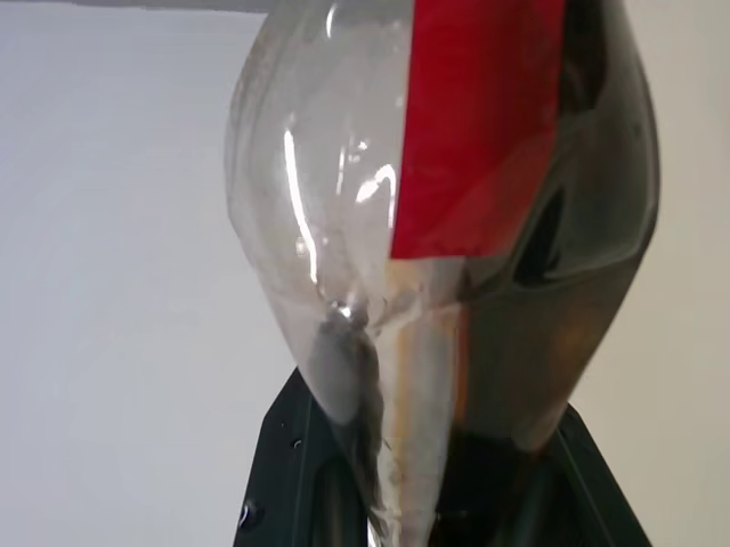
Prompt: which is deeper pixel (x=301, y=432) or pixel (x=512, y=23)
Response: pixel (x=512, y=23)

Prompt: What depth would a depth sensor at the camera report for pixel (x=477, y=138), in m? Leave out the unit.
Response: 0.08

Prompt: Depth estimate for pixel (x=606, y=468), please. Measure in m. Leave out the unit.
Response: 0.07

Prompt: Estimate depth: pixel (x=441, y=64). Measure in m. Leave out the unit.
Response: 0.07

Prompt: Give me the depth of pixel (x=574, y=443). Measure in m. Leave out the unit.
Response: 0.07

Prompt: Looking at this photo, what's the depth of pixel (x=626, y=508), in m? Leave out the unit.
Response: 0.06

